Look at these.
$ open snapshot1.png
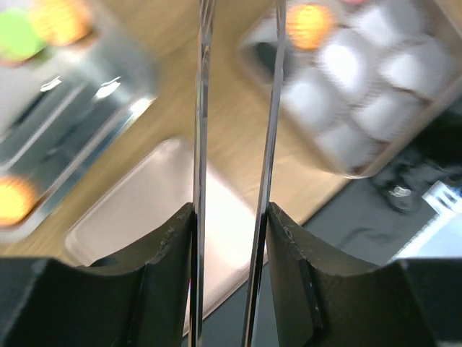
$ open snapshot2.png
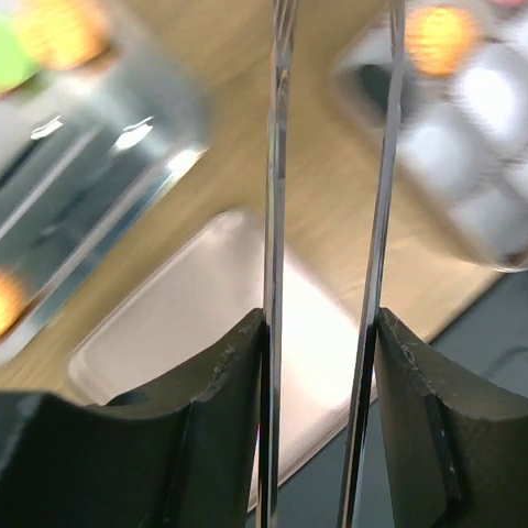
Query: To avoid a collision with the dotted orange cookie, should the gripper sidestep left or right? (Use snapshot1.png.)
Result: Left.
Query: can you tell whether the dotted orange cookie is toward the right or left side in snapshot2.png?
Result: Right.
